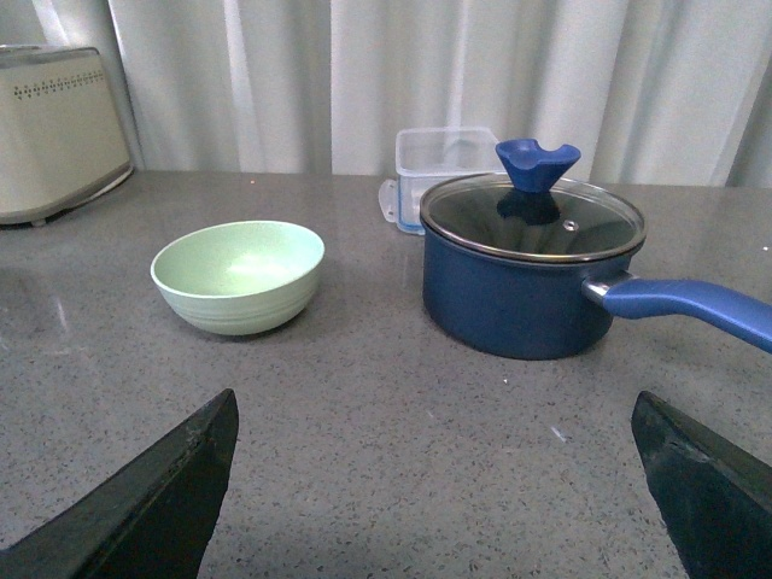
How far is the green bowl at (239,278) from the end of the gripper fingers? Roughly is fine. Write numbers in words.
Three hundred fifty-nine millimetres.
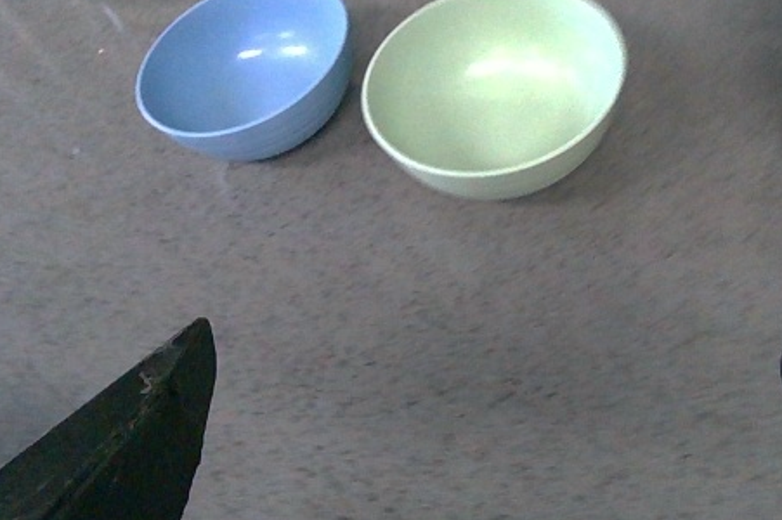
How far is the green bowl at (491,89) from the end of the gripper fingers? Roughly is fine. Write numbers in words.
Three hundred eight millimetres.
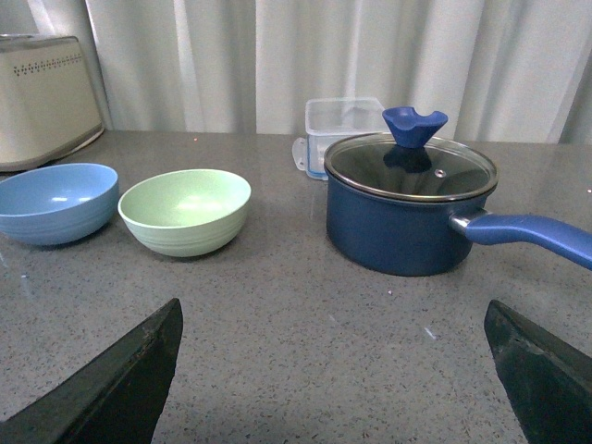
How far is the green bowl at (186,213) from the end of the gripper fingers? Roughly is fine. Write numbers in words.
Three hundred fifty-eight millimetres.
